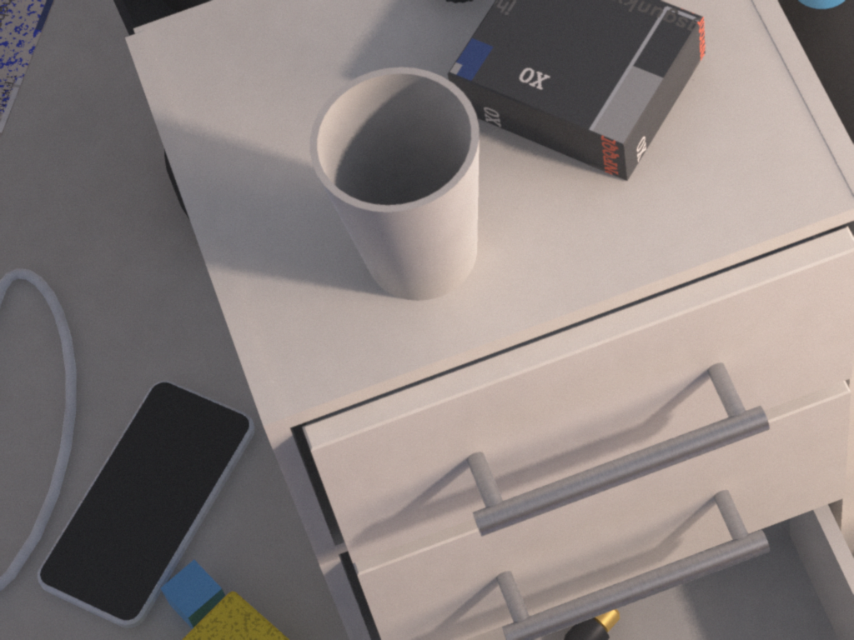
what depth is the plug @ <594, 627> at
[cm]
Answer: It's about 136 cm away.
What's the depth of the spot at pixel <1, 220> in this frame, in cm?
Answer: I'd say 157 cm.
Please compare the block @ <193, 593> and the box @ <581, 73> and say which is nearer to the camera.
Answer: That's the box.
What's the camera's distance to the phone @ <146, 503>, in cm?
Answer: It's roughly 145 cm from the lens.
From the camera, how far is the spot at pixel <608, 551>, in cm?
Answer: That's 121 cm.
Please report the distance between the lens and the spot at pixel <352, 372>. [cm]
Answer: Its depth is about 103 cm.
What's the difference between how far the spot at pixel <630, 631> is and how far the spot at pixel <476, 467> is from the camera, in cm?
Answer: My estimate is 30 cm.
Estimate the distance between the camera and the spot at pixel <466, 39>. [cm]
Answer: 110 cm.
